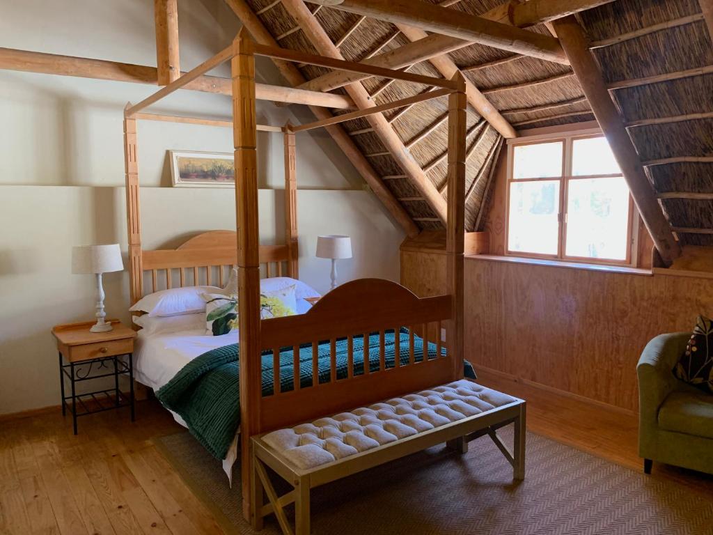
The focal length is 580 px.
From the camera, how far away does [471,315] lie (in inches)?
199

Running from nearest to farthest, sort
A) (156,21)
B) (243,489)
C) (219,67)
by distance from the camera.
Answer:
(243,489) < (156,21) < (219,67)

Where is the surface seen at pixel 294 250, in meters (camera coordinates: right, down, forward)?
(-0.52, -0.14, 4.95)

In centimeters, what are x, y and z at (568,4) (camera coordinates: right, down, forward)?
(105, -130, 288)

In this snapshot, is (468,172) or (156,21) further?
(468,172)

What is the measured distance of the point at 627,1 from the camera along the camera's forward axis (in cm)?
299

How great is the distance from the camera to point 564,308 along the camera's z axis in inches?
170

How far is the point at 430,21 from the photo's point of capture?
276 centimetres

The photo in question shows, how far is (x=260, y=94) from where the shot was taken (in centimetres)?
417

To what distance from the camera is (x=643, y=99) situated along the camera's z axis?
11.1 feet

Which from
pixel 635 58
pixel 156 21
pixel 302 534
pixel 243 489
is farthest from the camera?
pixel 156 21

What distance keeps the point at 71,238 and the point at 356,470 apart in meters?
2.72

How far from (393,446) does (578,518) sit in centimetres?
99

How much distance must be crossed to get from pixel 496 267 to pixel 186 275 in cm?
246

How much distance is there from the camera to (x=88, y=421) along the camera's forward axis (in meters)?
3.86

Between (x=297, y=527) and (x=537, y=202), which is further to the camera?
(x=537, y=202)

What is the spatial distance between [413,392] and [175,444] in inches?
57.9

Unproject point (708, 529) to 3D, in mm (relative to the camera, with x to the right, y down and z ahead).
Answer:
(1570, 1169, 2600)

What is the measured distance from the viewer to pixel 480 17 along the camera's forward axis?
9.80ft

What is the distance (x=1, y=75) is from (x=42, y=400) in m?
2.17

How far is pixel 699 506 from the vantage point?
2795 millimetres

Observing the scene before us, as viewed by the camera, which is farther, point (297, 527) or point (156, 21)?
point (156, 21)

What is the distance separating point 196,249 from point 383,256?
75.4 inches
